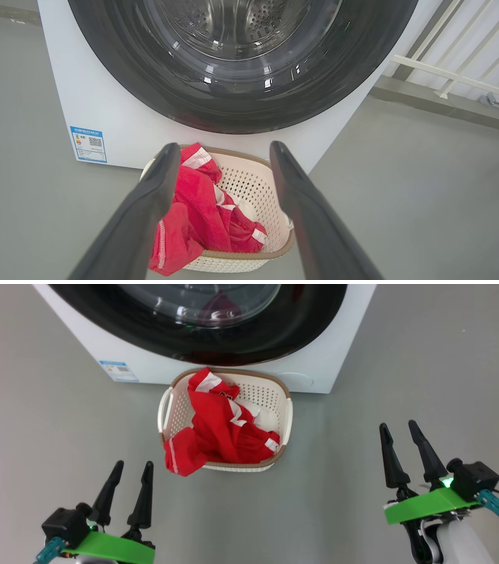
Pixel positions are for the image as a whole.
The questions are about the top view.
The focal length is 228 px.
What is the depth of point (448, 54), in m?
1.308
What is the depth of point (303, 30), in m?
0.384
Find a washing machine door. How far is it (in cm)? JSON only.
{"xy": [242, 107], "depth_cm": 42.8}
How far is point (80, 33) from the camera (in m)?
0.371
